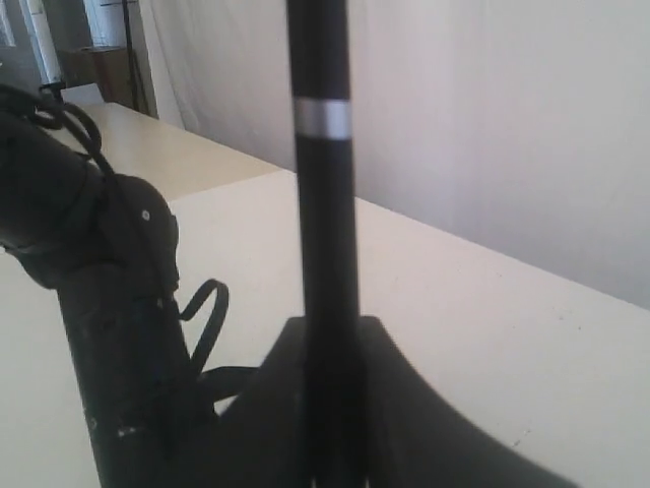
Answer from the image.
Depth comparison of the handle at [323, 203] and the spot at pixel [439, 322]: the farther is the spot at pixel [439, 322].
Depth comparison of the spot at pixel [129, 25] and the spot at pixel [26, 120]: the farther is the spot at pixel [129, 25].
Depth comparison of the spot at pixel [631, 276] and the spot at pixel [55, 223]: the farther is the spot at pixel [631, 276].
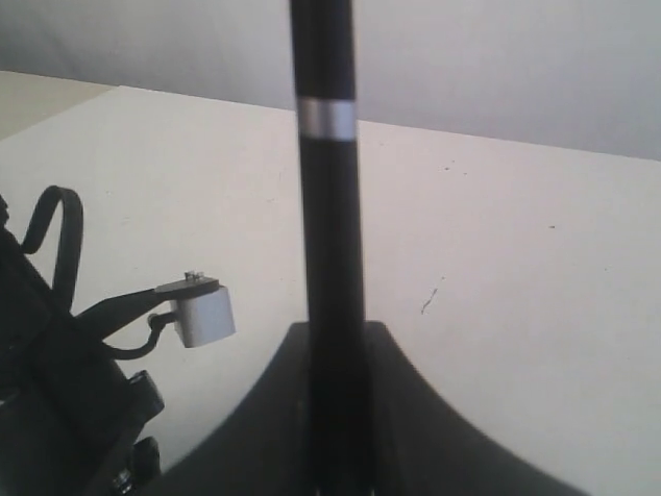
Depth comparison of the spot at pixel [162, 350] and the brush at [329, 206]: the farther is the spot at pixel [162, 350].
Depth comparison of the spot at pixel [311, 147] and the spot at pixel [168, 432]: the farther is the spot at pixel [168, 432].
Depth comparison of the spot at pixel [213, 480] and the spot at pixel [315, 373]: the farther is the spot at pixel [315, 373].
